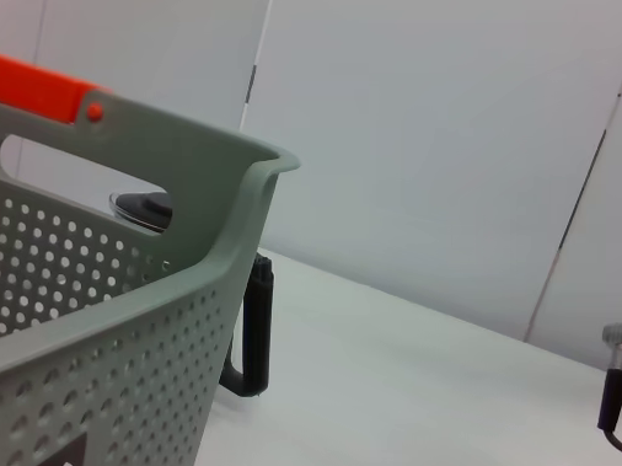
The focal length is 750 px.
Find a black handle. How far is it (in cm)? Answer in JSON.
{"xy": [248, 383], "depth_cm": 46.7}
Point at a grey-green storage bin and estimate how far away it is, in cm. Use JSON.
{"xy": [49, 438], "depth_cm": 20.5}
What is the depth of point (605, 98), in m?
0.75
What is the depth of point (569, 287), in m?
0.79
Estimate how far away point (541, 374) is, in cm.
71.7
